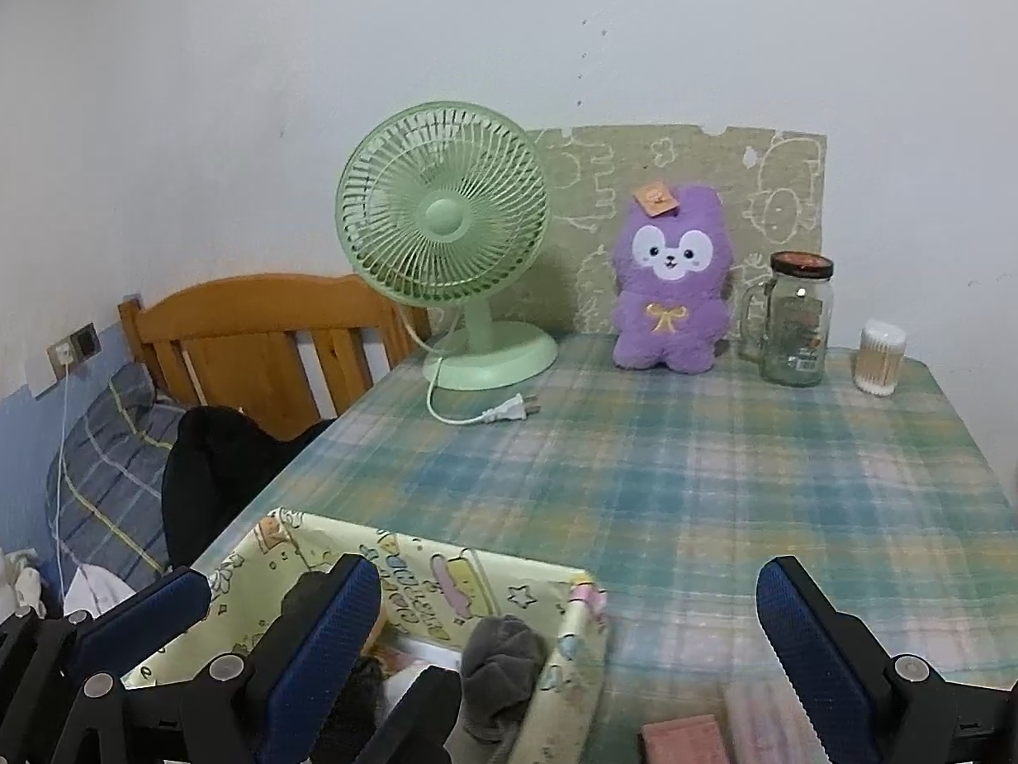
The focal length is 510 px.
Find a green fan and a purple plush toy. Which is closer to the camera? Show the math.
Green fan: pixel (440, 198), depth ≈ 43.6 cm
Purple plush toy: pixel (674, 258), depth ≈ 54.1 cm
Compare the depths: 43.6 < 54.1
Closer: green fan
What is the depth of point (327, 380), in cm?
85.4
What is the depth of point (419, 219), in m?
0.442
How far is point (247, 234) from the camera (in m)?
0.755
